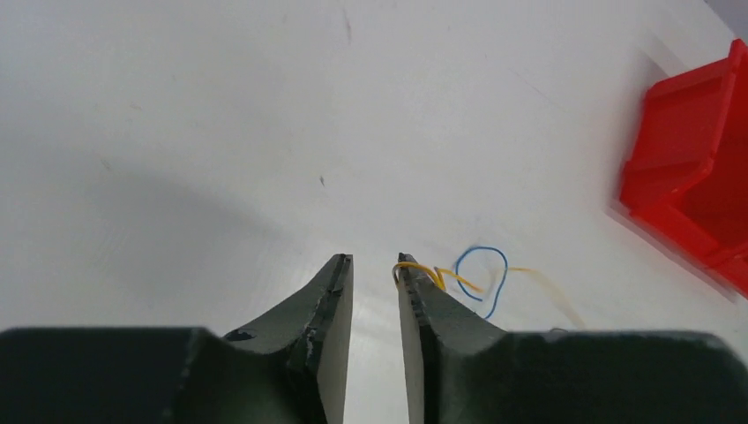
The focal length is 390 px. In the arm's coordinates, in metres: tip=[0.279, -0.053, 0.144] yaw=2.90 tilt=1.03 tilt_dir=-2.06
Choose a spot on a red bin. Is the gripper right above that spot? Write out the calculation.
Red bin: at (684, 189)
Where the gripper would land: (304, 259)
Offset right in the picture ≈ 0.312 m
Offset up in the picture ≈ 0.062 m
Picture right, in the arm's axes = (cos(yaw), sin(yaw)) = (cos(2.90), sin(2.90)) = (-0.971, 0.239)
Picture up, in the arm's axes = (-sin(yaw), cos(yaw)) = (-0.239, -0.971)
Move = offset right * picture right + offset up * picture up = 0.312 * (-0.971, 0.239) + 0.062 * (-0.239, -0.971) = (-0.318, 0.014) m
Goal = tip + move = (0.279, -0.053) + (-0.318, 0.014) = (-0.039, -0.039) m
Distance to move = sqrt((-0.318)^2 + 0.014^2) = 0.318 m
Lined up (within 0.02 m)? 0.318 >= 0.02, so no
